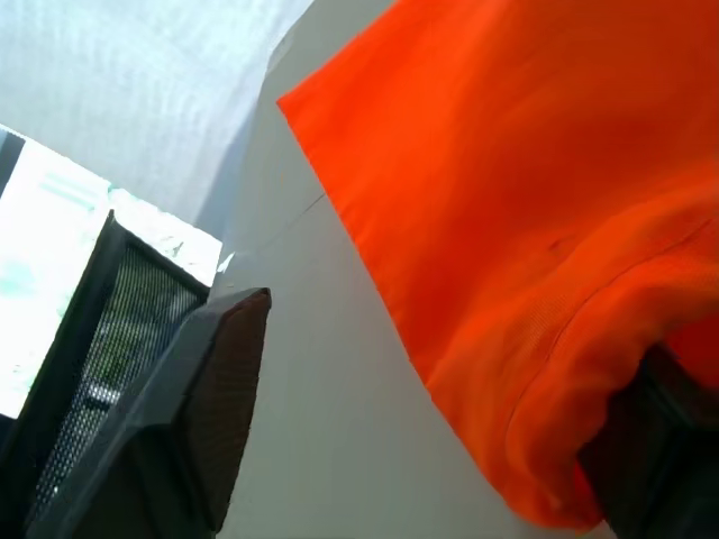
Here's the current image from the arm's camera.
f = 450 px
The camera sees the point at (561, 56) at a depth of 12 cm.
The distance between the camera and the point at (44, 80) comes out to 81 cm.
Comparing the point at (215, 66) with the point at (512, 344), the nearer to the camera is the point at (512, 344).
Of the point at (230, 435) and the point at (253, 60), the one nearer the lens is the point at (230, 435).
